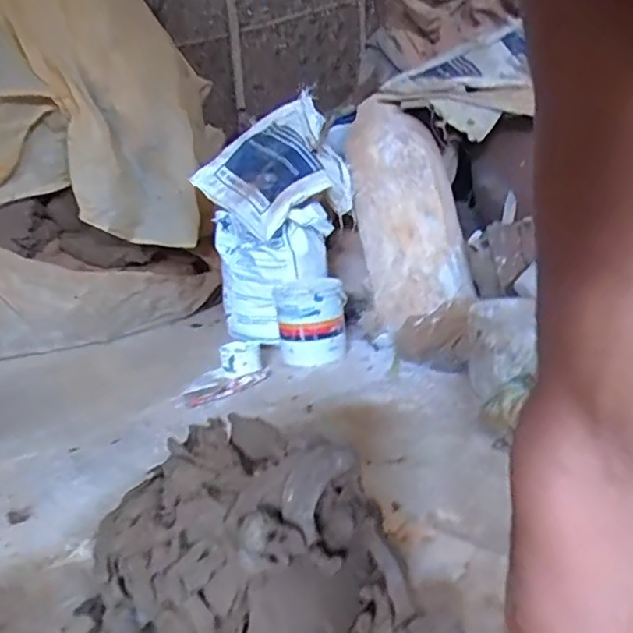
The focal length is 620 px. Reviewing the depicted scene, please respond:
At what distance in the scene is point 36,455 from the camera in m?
1.166

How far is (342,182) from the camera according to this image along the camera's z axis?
166.5 centimetres

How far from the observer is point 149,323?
1.979 metres

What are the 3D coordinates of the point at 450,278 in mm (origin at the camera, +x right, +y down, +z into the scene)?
(348, -98, 1617)

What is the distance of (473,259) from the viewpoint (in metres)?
1.659

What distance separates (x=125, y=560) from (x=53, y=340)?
4.461 ft

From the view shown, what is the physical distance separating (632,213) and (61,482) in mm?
1064

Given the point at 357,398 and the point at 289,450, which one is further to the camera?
the point at 357,398

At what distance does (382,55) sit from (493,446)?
1533 mm

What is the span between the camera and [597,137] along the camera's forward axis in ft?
0.786

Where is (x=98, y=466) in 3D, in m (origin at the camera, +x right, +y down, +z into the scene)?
(-0.399, 0.275, 1.133)

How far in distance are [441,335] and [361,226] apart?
1.389ft

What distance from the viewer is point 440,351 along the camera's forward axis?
1.394 meters

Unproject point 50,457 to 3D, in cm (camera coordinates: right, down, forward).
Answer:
(-49.5, 26.3, 115.0)

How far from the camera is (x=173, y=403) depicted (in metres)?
1.353

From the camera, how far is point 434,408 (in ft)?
3.961

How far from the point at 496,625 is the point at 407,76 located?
5.363 ft

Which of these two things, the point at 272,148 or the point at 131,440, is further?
the point at 272,148

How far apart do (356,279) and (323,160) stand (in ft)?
1.116

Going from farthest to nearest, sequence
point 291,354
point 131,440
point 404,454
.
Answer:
point 291,354 > point 131,440 > point 404,454

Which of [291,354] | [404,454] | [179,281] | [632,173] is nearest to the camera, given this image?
[632,173]

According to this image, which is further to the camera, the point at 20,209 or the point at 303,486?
the point at 20,209

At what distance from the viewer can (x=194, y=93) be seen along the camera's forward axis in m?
2.400
